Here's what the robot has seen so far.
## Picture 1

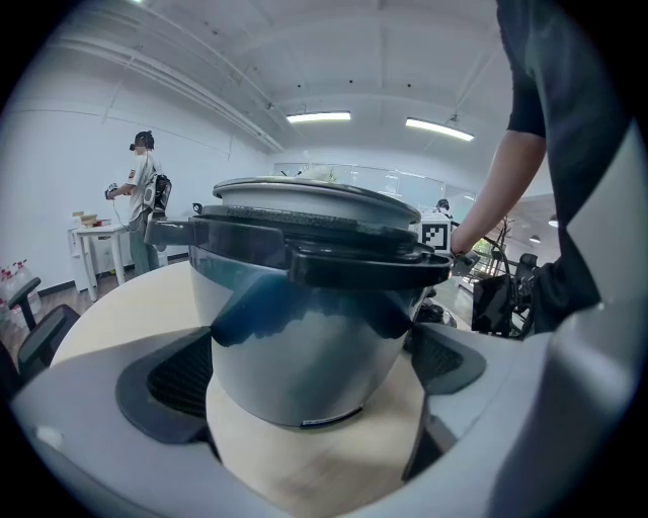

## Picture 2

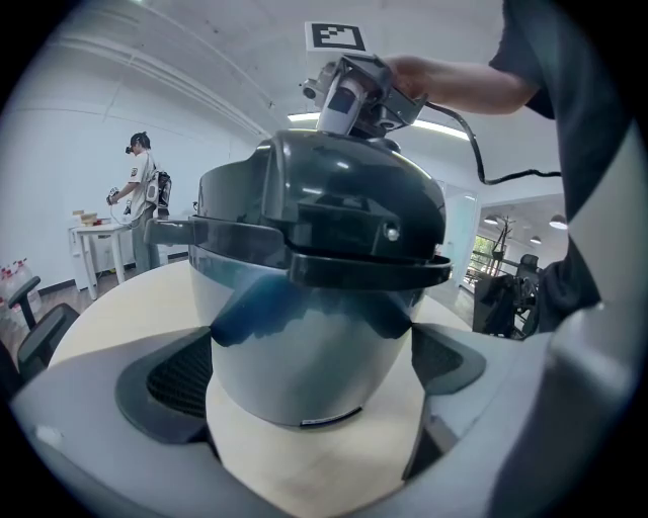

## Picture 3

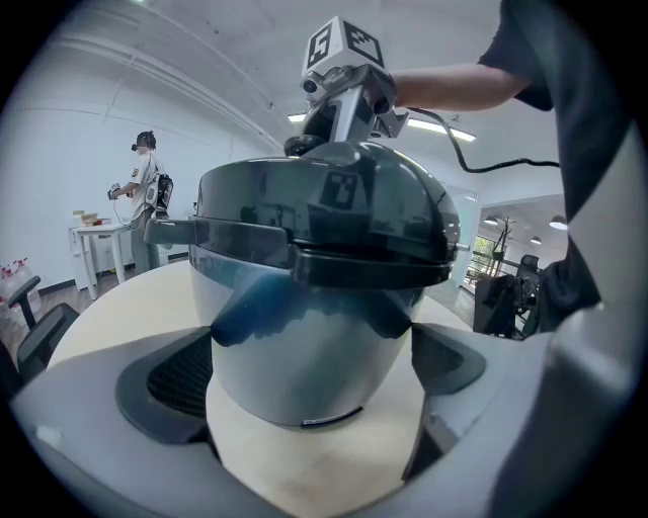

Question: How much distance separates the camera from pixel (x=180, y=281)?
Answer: 0.36 m.

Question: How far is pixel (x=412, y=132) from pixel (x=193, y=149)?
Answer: 4.76 m.

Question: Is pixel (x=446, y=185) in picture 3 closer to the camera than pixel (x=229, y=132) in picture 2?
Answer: No.

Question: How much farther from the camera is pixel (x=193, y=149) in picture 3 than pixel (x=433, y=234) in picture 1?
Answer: 1.67 m.

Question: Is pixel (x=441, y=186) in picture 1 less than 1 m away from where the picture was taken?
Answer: No.

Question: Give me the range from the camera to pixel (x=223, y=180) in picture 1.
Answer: 2.79 m.

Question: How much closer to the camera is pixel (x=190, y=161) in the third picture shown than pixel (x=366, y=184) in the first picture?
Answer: 1.52 m.

